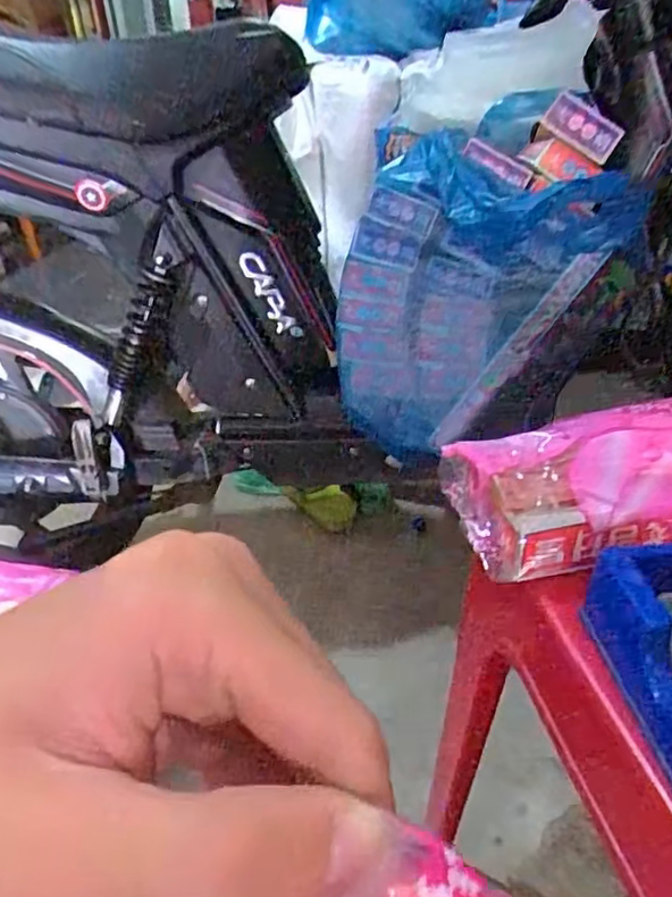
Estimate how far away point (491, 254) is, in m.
0.784
